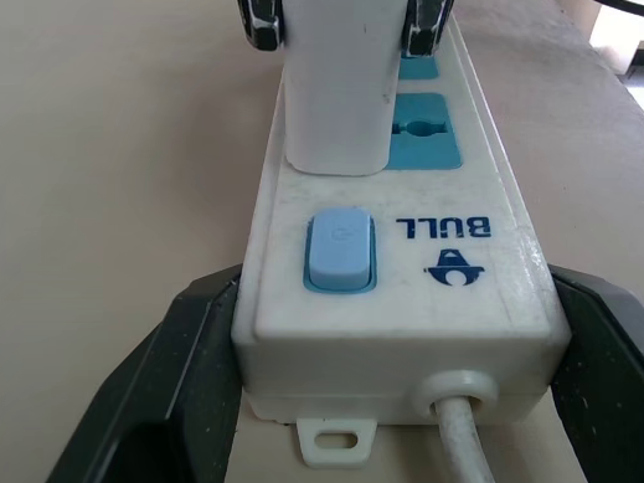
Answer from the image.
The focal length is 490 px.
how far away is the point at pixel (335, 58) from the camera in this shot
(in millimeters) About 89 mm.
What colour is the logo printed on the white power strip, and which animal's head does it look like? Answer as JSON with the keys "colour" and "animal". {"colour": "blue", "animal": "bull"}
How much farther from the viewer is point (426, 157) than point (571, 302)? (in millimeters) About 31 mm further away.
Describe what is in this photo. A white power strip with blue parts lies on a plain beige surface, with a white object standing on top of it. Dark gripper fingers are on either side of the strip's near end, where a white cord comes out. Part of a black cable shows in the top right corner.
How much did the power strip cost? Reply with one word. Unknown
